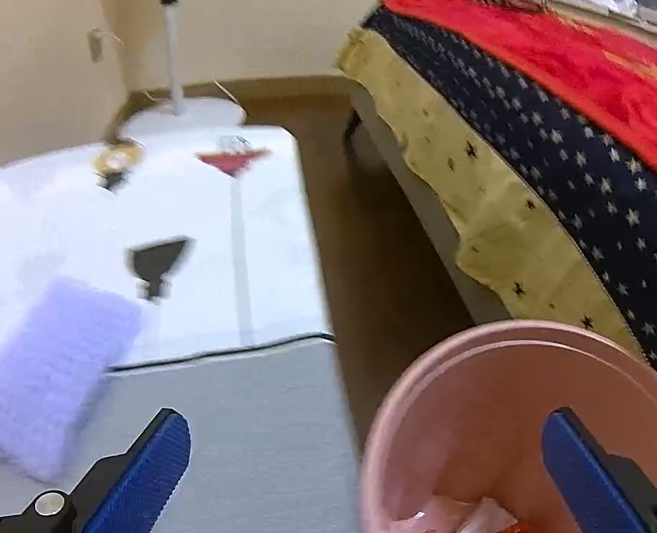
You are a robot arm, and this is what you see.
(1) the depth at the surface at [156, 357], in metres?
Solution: About 0.269 metres.
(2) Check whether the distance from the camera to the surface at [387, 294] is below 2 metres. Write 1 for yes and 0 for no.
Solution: 1
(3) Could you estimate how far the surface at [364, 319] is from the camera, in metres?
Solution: About 0.796 metres.
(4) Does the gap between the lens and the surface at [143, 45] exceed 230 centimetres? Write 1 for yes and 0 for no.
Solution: 0
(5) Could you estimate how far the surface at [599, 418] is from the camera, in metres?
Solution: About 0.290 metres.
